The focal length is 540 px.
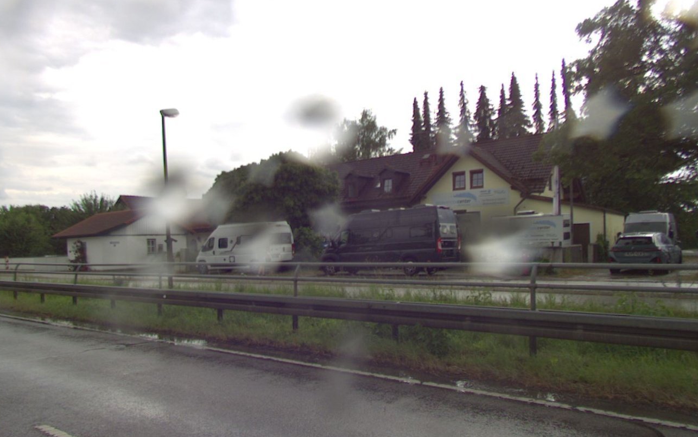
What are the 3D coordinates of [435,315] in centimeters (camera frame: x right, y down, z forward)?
(115, 128, 738)

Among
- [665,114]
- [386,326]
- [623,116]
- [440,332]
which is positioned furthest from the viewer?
[623,116]

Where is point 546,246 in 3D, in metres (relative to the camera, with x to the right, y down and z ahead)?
(7.93, 1.14, 22.75)

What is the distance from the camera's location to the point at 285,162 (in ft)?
104

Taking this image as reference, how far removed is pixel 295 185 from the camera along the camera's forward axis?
3123cm

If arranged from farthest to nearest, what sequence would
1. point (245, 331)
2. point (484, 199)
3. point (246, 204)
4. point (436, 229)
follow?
point (484, 199) → point (246, 204) → point (436, 229) → point (245, 331)

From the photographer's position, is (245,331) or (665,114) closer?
(245,331)

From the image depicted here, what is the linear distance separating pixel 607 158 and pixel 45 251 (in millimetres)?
44802

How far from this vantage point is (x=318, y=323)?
33.2ft

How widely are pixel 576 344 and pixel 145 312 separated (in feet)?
29.0

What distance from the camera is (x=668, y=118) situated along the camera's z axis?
61.4ft

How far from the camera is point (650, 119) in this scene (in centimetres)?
1700

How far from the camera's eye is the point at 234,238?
90.5ft

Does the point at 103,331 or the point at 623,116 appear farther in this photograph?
the point at 623,116

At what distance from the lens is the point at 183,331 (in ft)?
32.0

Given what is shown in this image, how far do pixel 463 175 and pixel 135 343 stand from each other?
27.4m

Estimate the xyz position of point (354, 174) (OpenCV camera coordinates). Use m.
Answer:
(0.30, -3.13, 39.92)

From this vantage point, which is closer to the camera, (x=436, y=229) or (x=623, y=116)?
(x=623, y=116)

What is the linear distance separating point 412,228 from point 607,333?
53.1 ft

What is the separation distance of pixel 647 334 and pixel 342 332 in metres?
4.69

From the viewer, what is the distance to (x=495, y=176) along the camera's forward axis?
33757mm

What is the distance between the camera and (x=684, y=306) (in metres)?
8.44

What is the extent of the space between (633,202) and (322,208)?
27682mm
